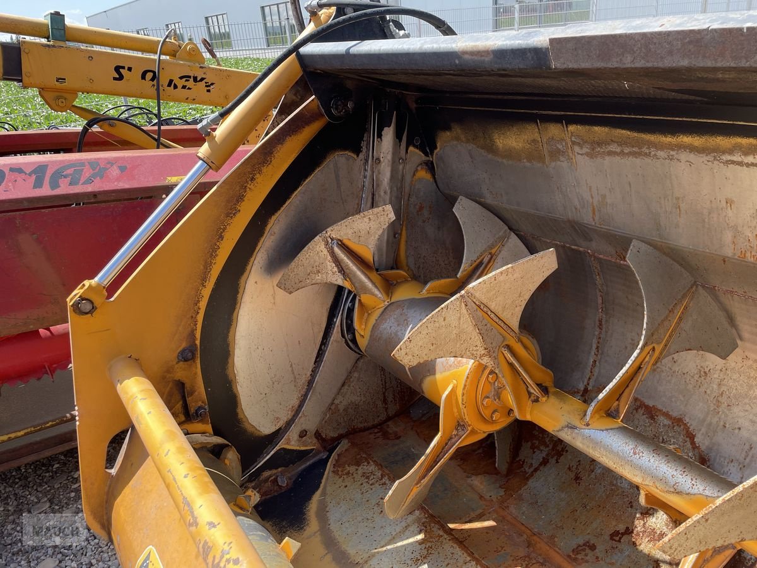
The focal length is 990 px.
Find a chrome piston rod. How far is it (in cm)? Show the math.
Position in the image: (152, 224)
Edges: (99, 283), (205, 163)
Apparent size = √((205 - 99)² + (283 - 163)²) = 160 px
Actual size ≈ 36.1 cm
Distance from the camera = focal length · actual size / apparent size = 990 · 36.1 / 160 = 223.4 cm
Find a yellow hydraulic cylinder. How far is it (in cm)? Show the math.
Position in the image: (256, 105)
Edges: (207, 164), (333, 8)
Apparent size = √((333 - 207)² + (164 - 8)²) = 201 px
Actual size ≈ 48.4 cm
Distance from the camera = focal length · actual size / apparent size = 990 · 48.4 / 201 = 238.4 cm
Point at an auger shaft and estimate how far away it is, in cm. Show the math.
Position in the image: (499, 361)
Edges: (298, 255), (756, 543)
Apparent size = √((756 - 298)² + (543 - 255)²) = 541 px
Actual size ≈ 120.5 cm
Distance from the camera = focal length · actual size / apparent size = 990 · 120.5 / 541 = 220.5 cm
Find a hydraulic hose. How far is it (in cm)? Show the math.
Position in the image: (320, 34)
Edges: (197, 127), (431, 14)
Apparent size = √((431 - 197)² + (127 - 14)²) = 260 px
Actual size ≈ 62.6 cm
Distance from the camera = focal length · actual size / apparent size = 990 · 62.6 / 260 = 238.4 cm
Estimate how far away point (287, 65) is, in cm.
243.1
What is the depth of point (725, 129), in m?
1.981
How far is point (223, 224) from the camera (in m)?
2.362
